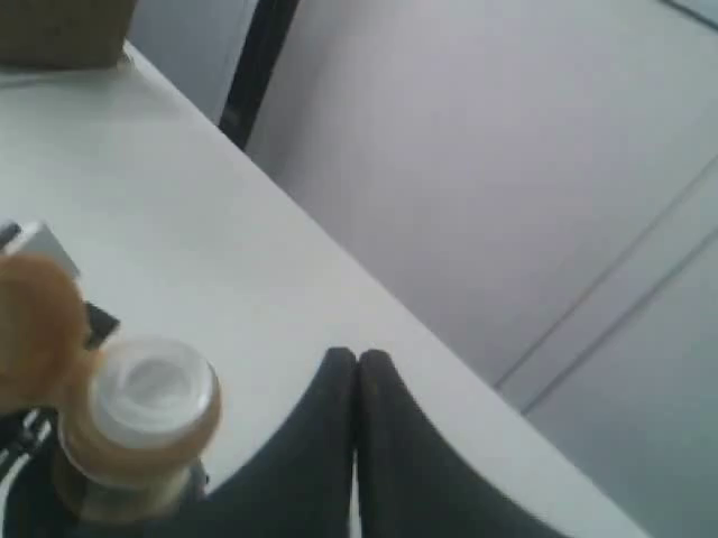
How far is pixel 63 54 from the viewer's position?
652mm

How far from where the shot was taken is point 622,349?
3.065 feet

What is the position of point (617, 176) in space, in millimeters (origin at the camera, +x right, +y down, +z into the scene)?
(413, -111, 884)

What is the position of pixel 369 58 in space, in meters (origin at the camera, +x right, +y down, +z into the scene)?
(0.025, -0.388, 1.146)

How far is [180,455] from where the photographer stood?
0.465 feet

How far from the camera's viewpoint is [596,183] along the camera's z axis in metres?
0.907

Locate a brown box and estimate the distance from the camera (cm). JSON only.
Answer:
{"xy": [61, 28], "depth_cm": 62.4}

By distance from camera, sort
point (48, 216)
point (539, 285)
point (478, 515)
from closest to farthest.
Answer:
point (478, 515), point (48, 216), point (539, 285)

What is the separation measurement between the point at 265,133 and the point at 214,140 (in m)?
0.734

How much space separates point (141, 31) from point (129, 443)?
146.8 centimetres

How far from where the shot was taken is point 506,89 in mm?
968

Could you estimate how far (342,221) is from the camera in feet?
4.260

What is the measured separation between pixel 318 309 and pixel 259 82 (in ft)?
3.146

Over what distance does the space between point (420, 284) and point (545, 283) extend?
27.6 cm

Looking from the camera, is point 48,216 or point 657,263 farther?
point 657,263

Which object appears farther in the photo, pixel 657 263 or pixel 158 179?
pixel 657 263

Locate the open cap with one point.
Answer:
(33, 326)

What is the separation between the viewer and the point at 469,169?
104.8cm

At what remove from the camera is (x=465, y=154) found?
1048 millimetres

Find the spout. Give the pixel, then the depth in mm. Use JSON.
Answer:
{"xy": [150, 387], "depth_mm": 142}
